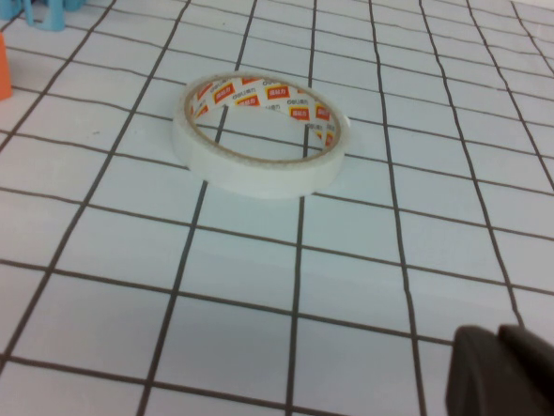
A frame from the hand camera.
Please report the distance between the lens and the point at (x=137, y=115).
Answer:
around 292 mm
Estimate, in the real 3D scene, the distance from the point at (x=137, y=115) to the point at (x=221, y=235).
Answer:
around 94 mm
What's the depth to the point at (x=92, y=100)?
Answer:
around 294 mm
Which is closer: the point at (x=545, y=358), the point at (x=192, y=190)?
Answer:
the point at (x=545, y=358)
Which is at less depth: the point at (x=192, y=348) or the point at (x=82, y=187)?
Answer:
the point at (x=192, y=348)
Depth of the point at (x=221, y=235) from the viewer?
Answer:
around 239 mm
